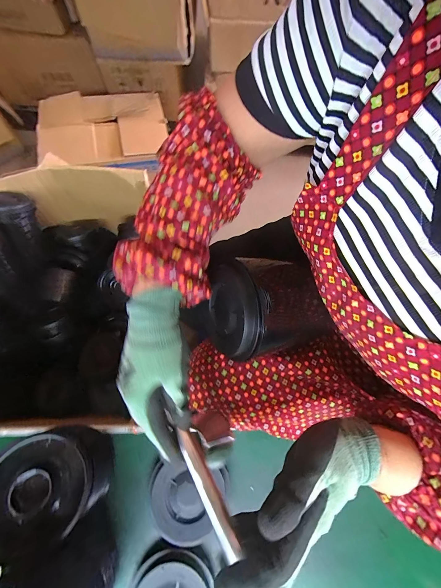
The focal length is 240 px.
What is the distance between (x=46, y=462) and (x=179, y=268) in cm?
32.6

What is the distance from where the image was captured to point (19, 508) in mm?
273

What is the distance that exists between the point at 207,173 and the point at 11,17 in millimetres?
1763

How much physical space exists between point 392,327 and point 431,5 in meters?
0.208

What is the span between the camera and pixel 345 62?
17.6cm

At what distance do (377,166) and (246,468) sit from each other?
458 mm

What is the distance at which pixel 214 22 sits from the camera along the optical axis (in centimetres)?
104.0

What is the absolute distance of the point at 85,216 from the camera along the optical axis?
2.849 ft

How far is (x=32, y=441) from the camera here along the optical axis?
1.014 feet

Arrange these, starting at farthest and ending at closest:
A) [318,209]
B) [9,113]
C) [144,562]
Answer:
[9,113], [144,562], [318,209]

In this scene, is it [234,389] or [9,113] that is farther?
[9,113]

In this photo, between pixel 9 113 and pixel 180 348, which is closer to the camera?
pixel 180 348

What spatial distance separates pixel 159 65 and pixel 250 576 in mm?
1652

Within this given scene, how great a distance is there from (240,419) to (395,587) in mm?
355

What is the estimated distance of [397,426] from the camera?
250mm

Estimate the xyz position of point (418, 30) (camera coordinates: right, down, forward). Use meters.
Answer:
(0.121, -0.161, 0.145)

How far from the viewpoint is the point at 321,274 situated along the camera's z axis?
260 mm

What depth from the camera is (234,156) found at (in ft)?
0.825

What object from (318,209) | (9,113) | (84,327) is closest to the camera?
(318,209)

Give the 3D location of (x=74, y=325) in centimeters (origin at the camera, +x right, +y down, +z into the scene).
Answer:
(-41.1, 8.8, 66.6)

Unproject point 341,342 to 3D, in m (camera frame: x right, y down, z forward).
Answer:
(0.177, 0.071, 0.347)

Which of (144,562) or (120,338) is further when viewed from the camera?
(120,338)

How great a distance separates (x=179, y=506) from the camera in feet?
1.170
